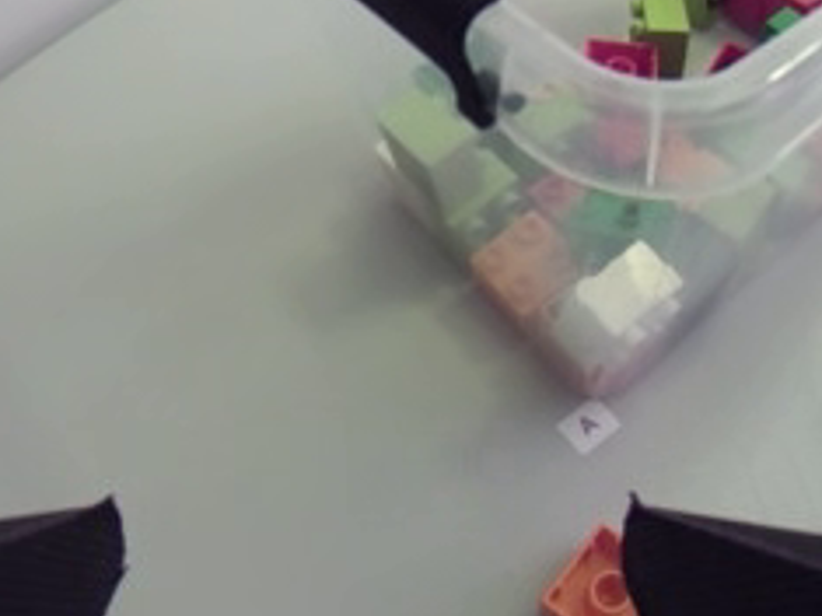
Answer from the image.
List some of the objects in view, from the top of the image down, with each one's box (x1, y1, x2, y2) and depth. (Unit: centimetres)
- red toy block: [584, 38, 658, 77]; 32.4 cm
- green toy block: [378, 88, 479, 192]; 26.5 cm
- green toy block: [490, 94, 591, 186]; 12.2 cm
- red toy block: [595, 112, 651, 168]; 11.6 cm
- orange toy block: [472, 210, 577, 322]; 26.6 cm

